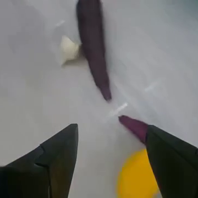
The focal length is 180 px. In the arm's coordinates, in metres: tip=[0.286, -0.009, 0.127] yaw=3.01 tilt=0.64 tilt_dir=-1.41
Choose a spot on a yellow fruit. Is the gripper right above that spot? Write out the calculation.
Yellow fruit: at (136, 176)
Going straight down, the gripper lands at: (125, 137)
Offset right in the picture: about 0.013 m
Offset up in the picture: about -0.042 m
Picture right, in the arm's axes = (cos(yaw), sin(yaw)) = (cos(3.01), sin(3.01)) = (-0.991, 0.131)
Picture up, in the arm's axes = (-sin(yaw), cos(yaw)) = (-0.131, -0.991)
Move = offset right * picture right + offset up * picture up = 0.013 * (-0.991, 0.131) + (-0.042) * (-0.131, -0.991) = (-0.007, 0.043) m
New position = tip + move = (0.286, -0.009) + (-0.007, 0.043) = (0.279, 0.034) m
Length of the move = sqrt((-0.007)^2 + 0.043^2) = 0.044 m
Lined up (within 0.02 m)? 0.044 >= 0.02, so no
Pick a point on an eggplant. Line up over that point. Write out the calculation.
Eggplant: at (93, 49)
Going straight down, the gripper lands at: (125, 137)
Offset right in the picture: about -0.039 m
Offset up in the picture: about 0.118 m
Picture right, in the arm's axes = (cos(yaw), sin(yaw)) = (cos(3.01), sin(3.01)) = (-0.991, 0.131)
Picture up, in the arm's axes = (-sin(yaw), cos(yaw)) = (-0.131, -0.991)
Move = offset right * picture right + offset up * picture up = -0.039 * (-0.991, 0.131) + 0.118 * (-0.131, -0.991) = (0.023, -0.122) m
New position = tip + move = (0.286, -0.009) + (0.023, -0.122) = (0.309, -0.131) m
Length of the move = sqrt(0.023^2 + (-0.122)^2) = 0.124 m
Already lined up (within 0.02 m)? 0.124 >= 0.02, so no
